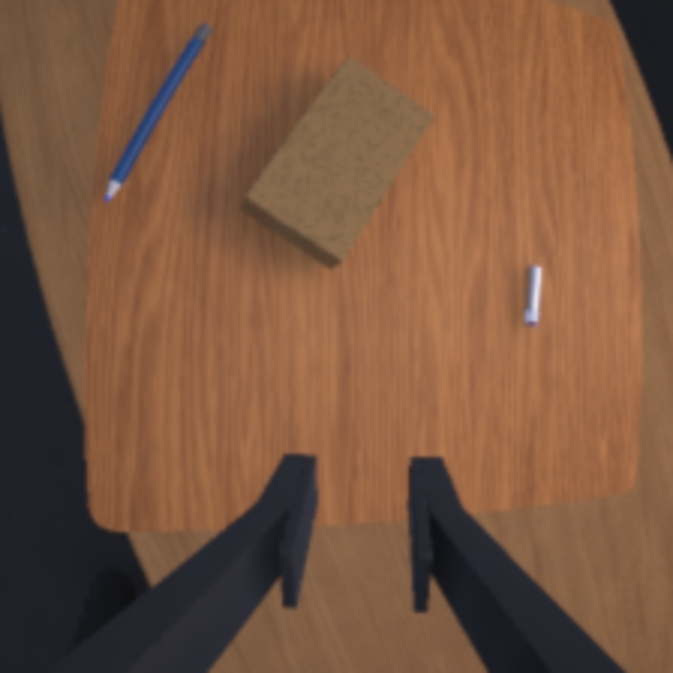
Straight-line distance, the battery at column 533, row 295 to the pen at column 157, row 109: 29.2 centimetres.
In this image, the depth of the pen at column 157, row 109 is roughly 36.5 centimetres.
The box at column 338, row 163 appears at a camera distance of 36.7 centimetres.
From where the picture was taken, the surface at column 187, row 259 is about 37.8 centimetres away.
Of the surface at column 572, row 229 and the surface at column 232, row 217, the one nearer the lens is the surface at column 232, row 217.
